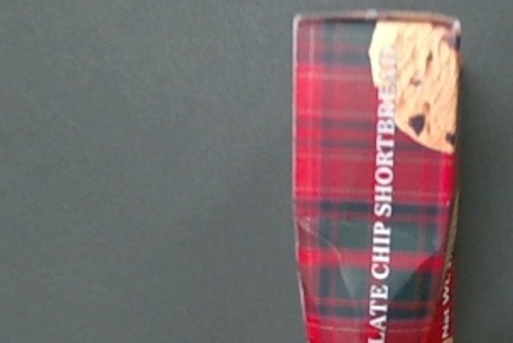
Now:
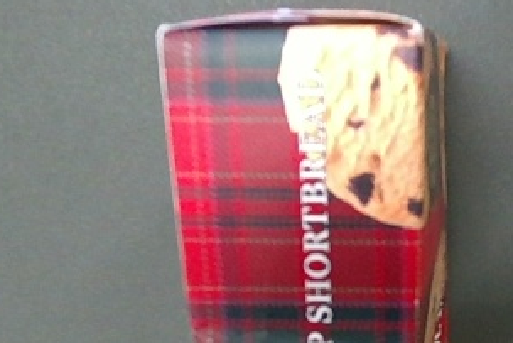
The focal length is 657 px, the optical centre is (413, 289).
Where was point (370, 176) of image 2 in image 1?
[422, 116]
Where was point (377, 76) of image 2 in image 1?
[430, 53]
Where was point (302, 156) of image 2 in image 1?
[380, 102]
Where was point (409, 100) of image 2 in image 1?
[450, 69]
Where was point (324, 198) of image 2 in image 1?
[392, 130]
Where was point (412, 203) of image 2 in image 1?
[448, 135]
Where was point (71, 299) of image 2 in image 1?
[158, 246]
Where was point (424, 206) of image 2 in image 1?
[456, 137]
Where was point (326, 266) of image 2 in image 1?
[390, 176]
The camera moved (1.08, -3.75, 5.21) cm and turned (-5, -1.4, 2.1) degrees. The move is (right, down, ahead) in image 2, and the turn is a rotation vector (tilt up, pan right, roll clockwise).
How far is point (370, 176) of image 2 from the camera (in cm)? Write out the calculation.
Match in image 1: (422, 116)
Lens distortion: small
Corrected for the turn = (422, 116) rotated by (5, 1.4, -2.1) degrees = (431, 52)
Disparity in y = 52 - 176 = -124 px
Pixels from centre = 52 - 289 = -237 px
Depth = (focal length * move down - pixels from centre * move ahead) / disparity = (657 * (-3.75) - (-237) * 5.21) / (-124) = (-2463.75 - (-1234.77)) / (-124) = -1228.98 / (-124) = 9.9 cm
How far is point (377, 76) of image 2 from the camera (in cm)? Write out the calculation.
Match in image 1: (430, 53)
Lens distortion: small
Corrected for the turn = (430, 53) rotated by (5, 1.4, -2.1) degrees = (437, -15)
Disparity in y = -15 - 76 = -91 px
Pixels from centre = -15 - 289 = -304 px
Depth = (focal length * move down - pixels from centre * move ahead) / disparity = (657 * (-3.75) - (-304) * 5.21) / (-91) = (-2463.75 - (-1583.84)) / (-91) = -879.91 / (-91) = 9.7 cm
